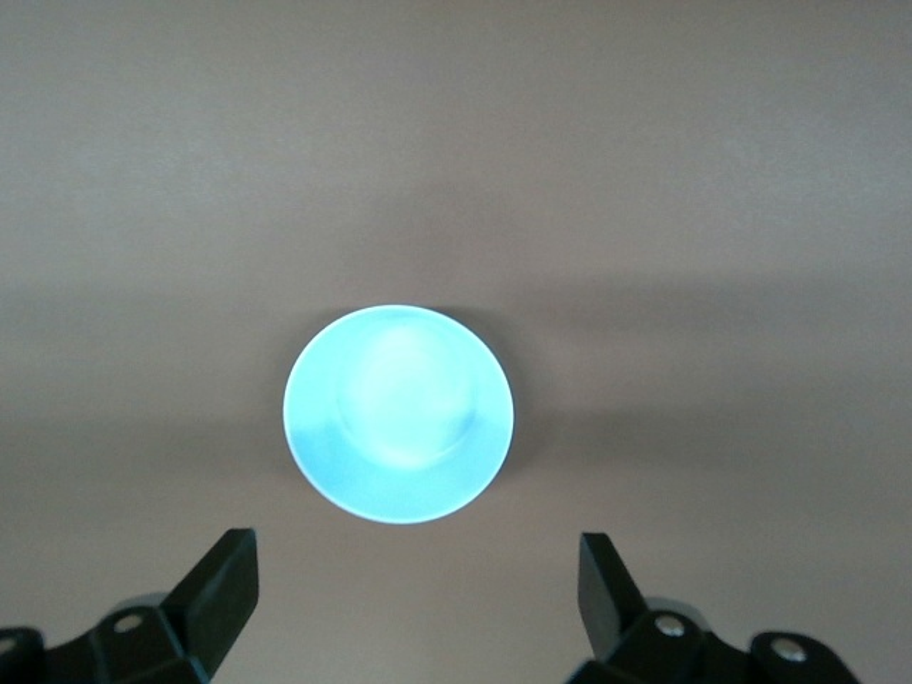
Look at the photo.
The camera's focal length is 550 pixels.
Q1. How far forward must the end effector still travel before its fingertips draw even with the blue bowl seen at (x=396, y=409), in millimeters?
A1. 164 mm

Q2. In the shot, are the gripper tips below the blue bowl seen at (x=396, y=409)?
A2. yes

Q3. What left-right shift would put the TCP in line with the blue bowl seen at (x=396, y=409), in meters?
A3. left 0.025 m

